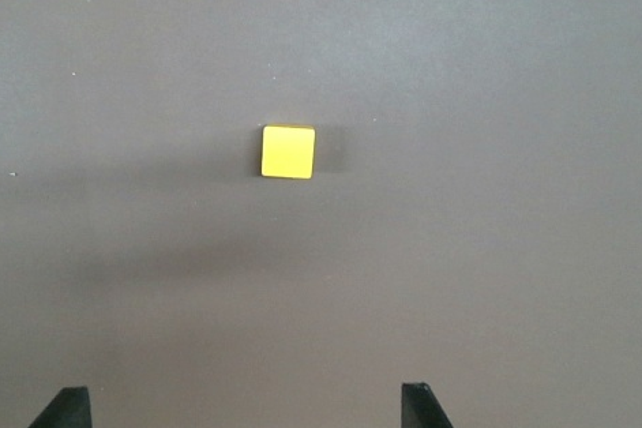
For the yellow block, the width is 0.050 m.
